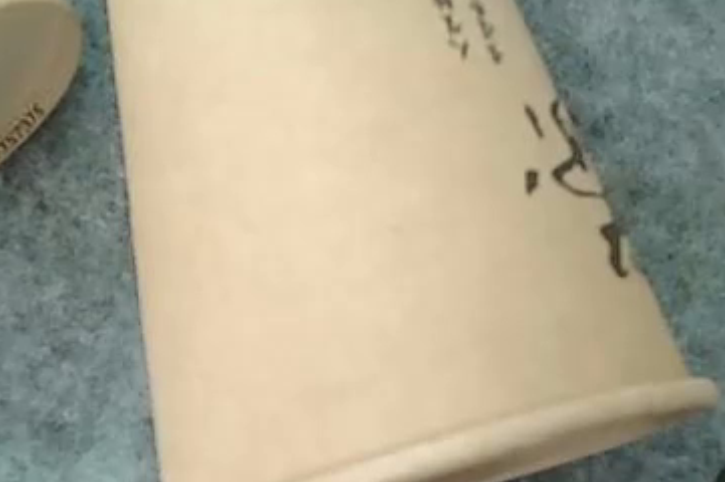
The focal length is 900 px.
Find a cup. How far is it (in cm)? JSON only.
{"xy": [362, 213], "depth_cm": 10.0}
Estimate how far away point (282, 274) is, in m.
0.10
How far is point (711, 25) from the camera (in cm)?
16.8
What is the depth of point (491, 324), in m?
0.10
